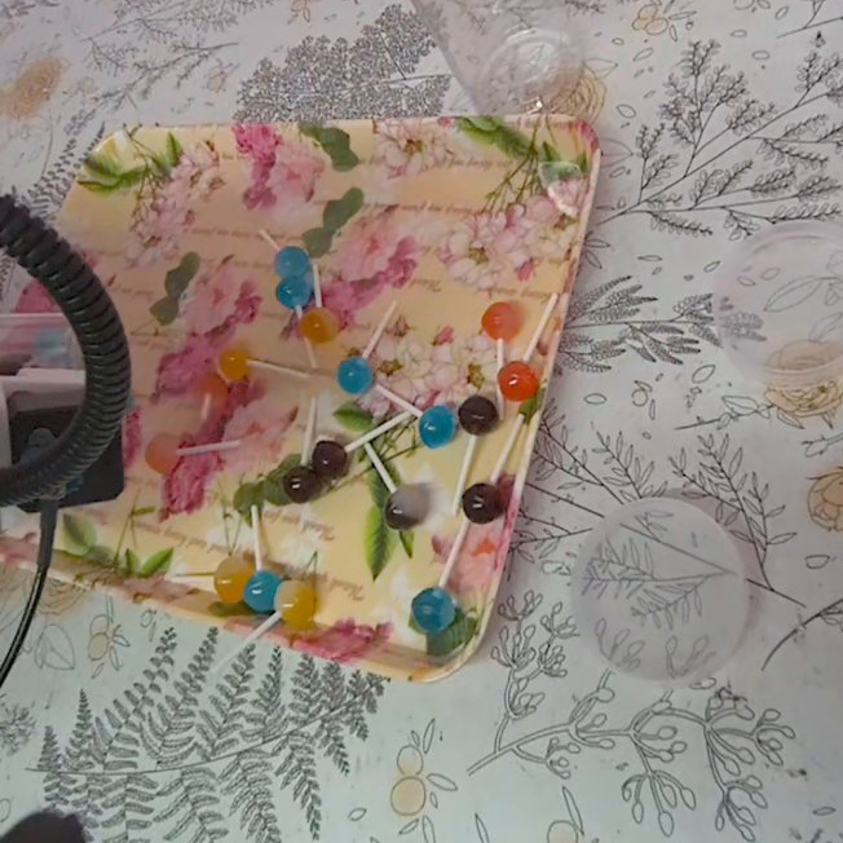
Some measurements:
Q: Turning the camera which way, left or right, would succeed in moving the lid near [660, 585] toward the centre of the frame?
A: right
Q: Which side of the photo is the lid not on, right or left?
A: left
